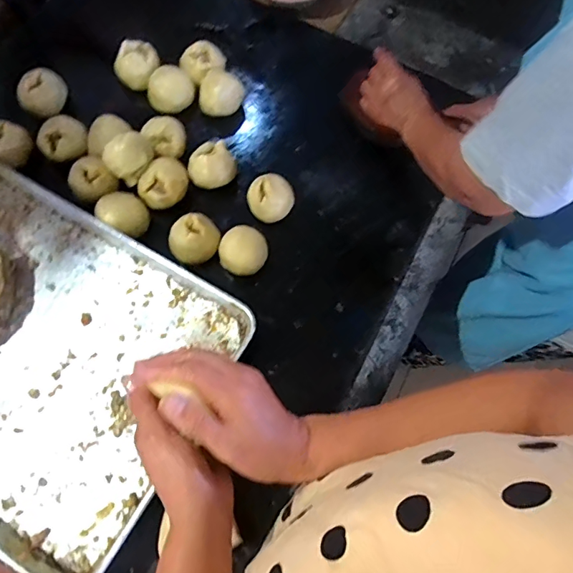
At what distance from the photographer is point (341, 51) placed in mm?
834

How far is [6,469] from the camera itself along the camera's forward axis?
592 mm

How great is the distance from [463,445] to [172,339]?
0.47 m

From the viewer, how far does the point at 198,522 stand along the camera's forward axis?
32.4 centimetres

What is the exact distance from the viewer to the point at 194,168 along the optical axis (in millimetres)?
713

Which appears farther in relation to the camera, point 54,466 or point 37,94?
point 37,94

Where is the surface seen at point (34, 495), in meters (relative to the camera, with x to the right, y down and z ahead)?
(-0.325, 0.269, 0.580)

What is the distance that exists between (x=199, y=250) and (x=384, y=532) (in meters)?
0.50

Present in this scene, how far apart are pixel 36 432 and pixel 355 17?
0.95 m

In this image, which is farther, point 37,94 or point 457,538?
point 37,94

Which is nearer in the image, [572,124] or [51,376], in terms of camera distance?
[572,124]

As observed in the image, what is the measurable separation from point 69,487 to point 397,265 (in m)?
0.57

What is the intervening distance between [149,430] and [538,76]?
433mm

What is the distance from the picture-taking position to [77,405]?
2.040ft

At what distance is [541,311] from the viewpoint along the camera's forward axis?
65.0cm

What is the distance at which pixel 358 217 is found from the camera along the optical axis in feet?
2.46

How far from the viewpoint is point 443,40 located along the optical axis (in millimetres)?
892

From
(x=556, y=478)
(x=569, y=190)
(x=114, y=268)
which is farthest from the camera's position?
(x=114, y=268)

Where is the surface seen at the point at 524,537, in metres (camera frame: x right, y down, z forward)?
(0.101, 0.107, 0.191)

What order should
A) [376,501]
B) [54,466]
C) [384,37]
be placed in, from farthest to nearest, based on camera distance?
[384,37] → [54,466] → [376,501]

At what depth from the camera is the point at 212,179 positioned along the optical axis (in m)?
0.71

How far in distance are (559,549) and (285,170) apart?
666mm

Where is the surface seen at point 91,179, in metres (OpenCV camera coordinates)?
(-0.299, -0.164, 0.689)
